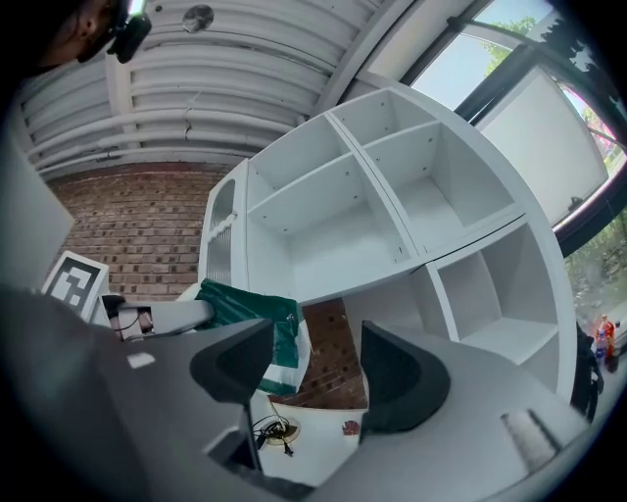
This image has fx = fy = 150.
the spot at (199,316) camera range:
12.1 cm
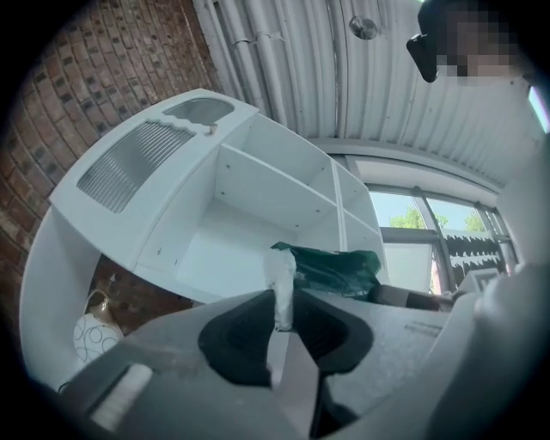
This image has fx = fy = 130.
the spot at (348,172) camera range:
57.3 cm
